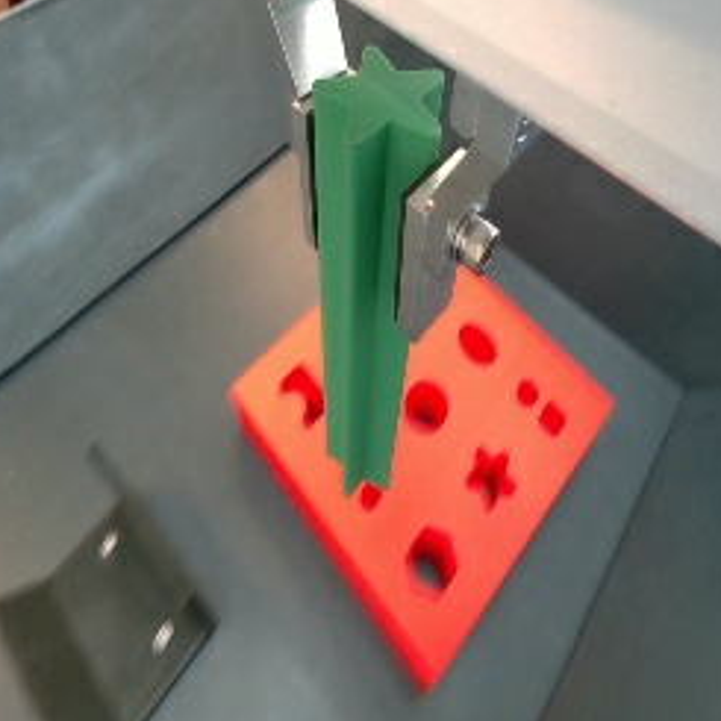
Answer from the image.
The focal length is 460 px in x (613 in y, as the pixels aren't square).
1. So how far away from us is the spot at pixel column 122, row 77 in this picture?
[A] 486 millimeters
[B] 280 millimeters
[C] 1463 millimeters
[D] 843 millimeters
[A]
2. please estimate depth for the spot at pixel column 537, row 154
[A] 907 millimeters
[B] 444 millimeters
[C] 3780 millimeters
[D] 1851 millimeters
[B]
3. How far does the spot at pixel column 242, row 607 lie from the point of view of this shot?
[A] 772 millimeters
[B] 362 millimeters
[B]
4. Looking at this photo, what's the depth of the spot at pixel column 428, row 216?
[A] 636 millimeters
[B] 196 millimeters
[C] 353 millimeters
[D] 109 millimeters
[D]
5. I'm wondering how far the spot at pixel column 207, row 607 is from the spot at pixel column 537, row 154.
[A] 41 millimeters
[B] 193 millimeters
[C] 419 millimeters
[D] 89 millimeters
[C]
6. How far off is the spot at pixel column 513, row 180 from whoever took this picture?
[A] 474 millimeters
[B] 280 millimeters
[A]
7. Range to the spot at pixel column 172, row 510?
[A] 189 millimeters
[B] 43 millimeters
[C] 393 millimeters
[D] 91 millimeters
[C]
